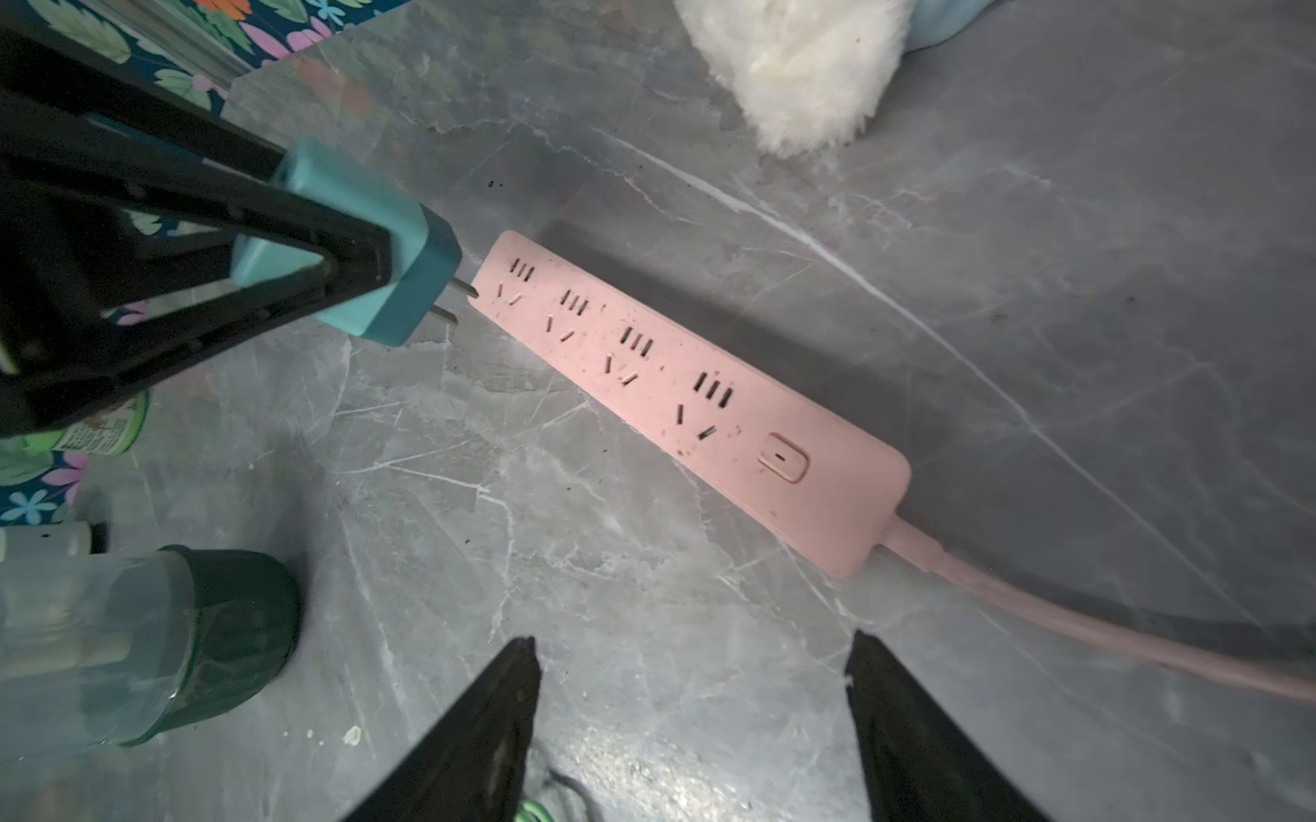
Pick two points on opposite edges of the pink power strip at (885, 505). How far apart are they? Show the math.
Actual size ≈ 3.9 cm
Edges: (845, 578), (909, 464)
Apparent size = √((909 - 845)² + (578 - 464)²) = 131 px
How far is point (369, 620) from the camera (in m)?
0.260
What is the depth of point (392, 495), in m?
0.278
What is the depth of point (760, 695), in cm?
17.1
